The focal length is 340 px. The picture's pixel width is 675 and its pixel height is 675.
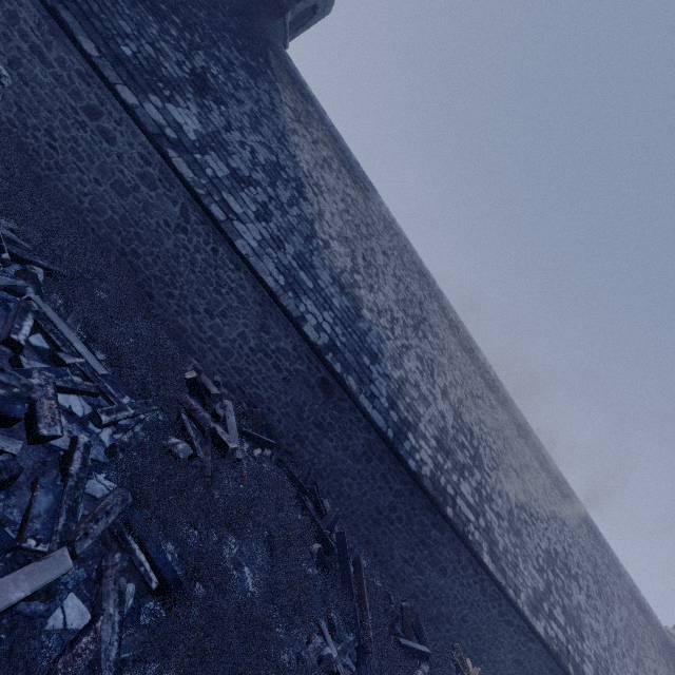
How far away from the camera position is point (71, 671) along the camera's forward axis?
2.15 meters

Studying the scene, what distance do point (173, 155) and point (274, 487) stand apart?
787cm

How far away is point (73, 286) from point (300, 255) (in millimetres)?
5475

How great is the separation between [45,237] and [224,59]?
8.54 metres

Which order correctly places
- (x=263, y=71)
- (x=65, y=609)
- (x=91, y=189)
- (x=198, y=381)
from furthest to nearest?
1. (x=263, y=71)
2. (x=91, y=189)
3. (x=198, y=381)
4. (x=65, y=609)

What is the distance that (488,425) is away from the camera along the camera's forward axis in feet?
48.1

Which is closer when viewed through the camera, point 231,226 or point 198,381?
point 198,381

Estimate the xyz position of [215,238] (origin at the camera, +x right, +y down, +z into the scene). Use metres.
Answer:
(-2.99, -2.42, 8.27)

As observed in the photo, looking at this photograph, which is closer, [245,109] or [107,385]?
[107,385]

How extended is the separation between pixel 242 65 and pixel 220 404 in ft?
37.2

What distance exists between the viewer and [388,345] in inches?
439

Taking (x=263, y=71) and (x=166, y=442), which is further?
(x=263, y=71)

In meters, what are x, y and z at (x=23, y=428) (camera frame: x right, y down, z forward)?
(-3.26, 0.95, 3.51)

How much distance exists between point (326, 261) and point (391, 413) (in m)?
5.05

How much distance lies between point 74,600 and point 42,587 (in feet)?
1.26

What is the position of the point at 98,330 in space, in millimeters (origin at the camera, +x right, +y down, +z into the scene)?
(-3981, -114, 5625)

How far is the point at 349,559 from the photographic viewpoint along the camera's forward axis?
768 cm

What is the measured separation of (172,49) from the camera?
9125 millimetres

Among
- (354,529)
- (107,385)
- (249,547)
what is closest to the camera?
(107,385)

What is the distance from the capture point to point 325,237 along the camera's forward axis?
10883 mm

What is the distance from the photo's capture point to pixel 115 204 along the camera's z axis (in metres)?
7.84

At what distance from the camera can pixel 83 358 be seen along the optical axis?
15.7 feet

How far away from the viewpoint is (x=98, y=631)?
2.70 m
